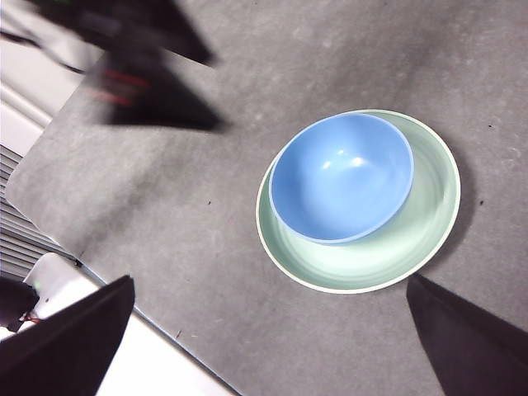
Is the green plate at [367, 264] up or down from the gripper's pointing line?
You'd move down.
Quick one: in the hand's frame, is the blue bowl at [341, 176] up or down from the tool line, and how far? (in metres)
Go 0.054 metres down.
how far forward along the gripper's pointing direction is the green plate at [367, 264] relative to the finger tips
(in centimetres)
19.7 centimetres ahead.
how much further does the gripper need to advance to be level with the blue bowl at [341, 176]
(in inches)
Still 11.0 inches.
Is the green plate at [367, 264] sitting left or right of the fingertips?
From what I can see, right.
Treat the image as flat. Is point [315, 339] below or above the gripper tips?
In the image, point [315, 339] is below the gripper tips.
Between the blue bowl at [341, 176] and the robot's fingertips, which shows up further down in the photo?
In the photo, the robot's fingertips appear further down.
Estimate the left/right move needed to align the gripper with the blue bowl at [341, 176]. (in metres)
Looks like 0.077 metres to the right.
